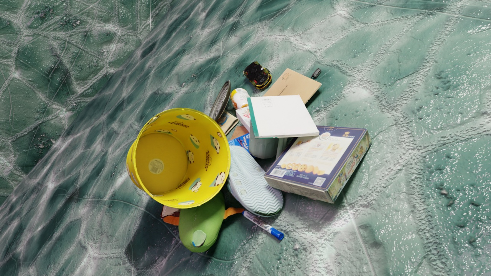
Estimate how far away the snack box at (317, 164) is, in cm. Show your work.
Edge pixels: (264, 178), (367, 131)
Actual size ≈ 25.2 cm
Size in pixels = √((367 − 264)² + (178 − 131)²) = 113 px
Focal length ≈ 350 px
Depth = focal length × actual size / size in pixels = 350 × 25.2 / 113 = 78.1 cm
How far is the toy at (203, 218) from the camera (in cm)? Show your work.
Edge pixels: (189, 250), (241, 208)
Actual size ≈ 17.7 cm
Size in pixels = √((241 − 189)² + (250 − 208)²) = 67 px
Depth = focal length × actual size / size in pixels = 350 × 17.7 / 67 = 92.5 cm
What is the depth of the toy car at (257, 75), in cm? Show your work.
Edge pixels: (248, 65), (268, 85)
Actual size ≈ 9.9 cm
Size in pixels = √((268 − 248)² + (85 − 65)²) = 28 px
Depth = focal length × actual size / size in pixels = 350 × 9.9 / 28 = 123.8 cm
